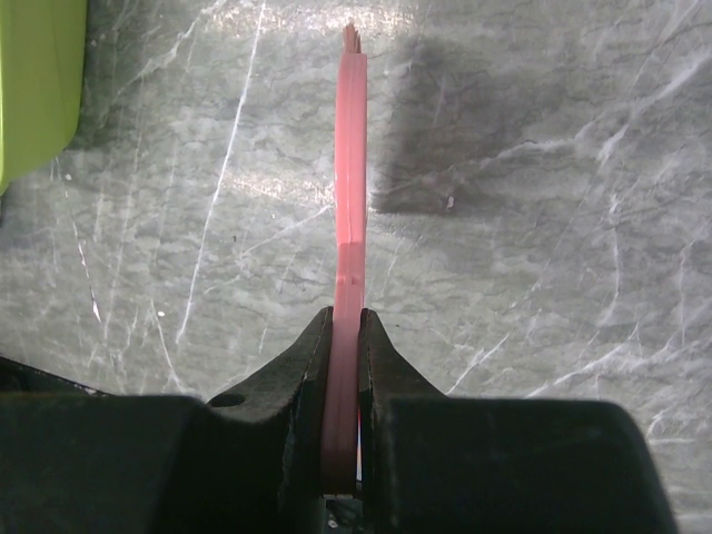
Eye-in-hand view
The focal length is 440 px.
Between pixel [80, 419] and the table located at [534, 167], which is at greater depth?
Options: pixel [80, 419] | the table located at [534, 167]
the table located at [534, 167]
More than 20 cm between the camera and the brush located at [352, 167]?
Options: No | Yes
No
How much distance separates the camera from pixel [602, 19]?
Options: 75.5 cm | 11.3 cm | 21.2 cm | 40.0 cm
21.2 cm
